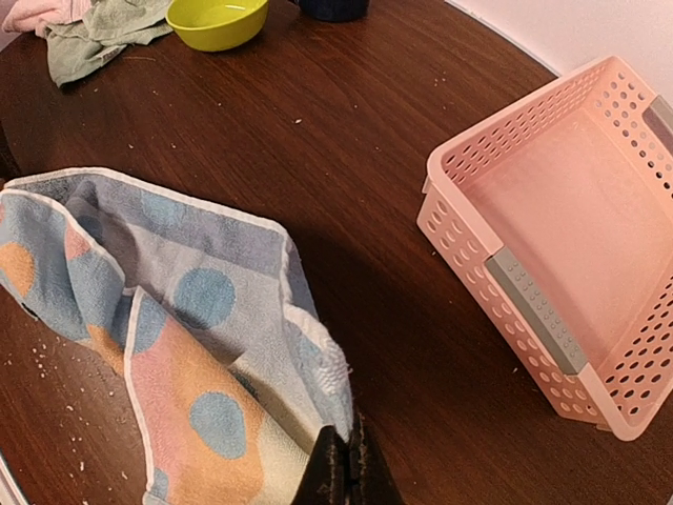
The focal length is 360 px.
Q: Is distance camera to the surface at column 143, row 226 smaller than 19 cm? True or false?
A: false
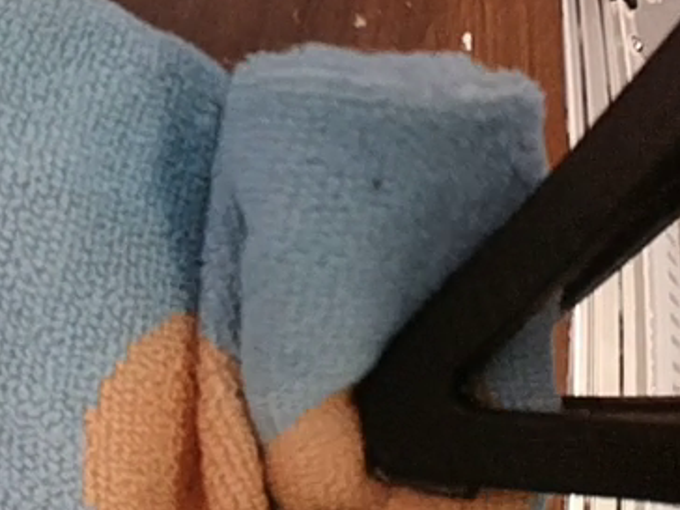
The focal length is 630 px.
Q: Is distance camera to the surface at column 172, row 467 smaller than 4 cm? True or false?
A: false
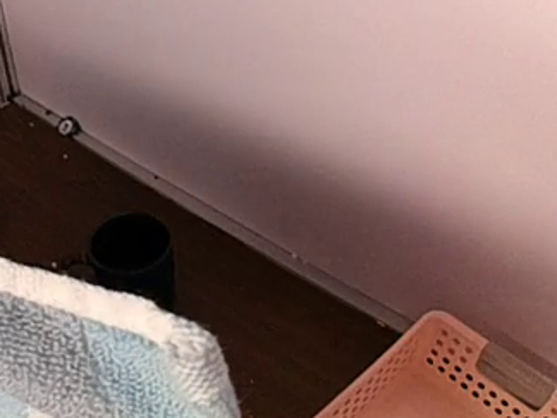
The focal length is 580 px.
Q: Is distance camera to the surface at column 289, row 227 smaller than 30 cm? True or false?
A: false
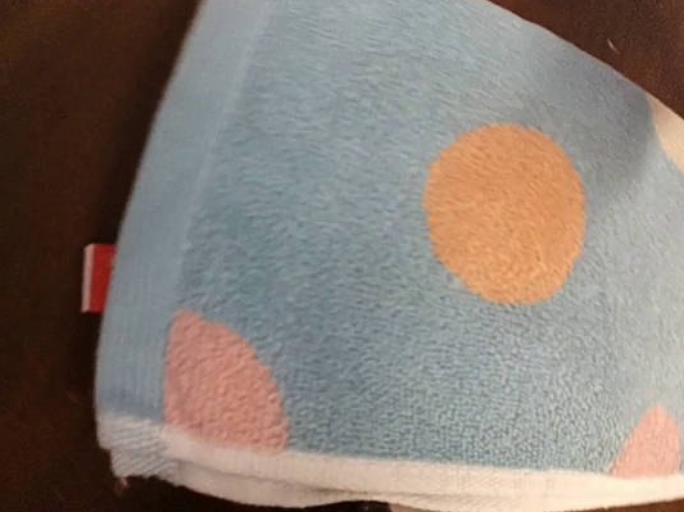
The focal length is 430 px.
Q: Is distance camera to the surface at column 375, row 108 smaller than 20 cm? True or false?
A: true
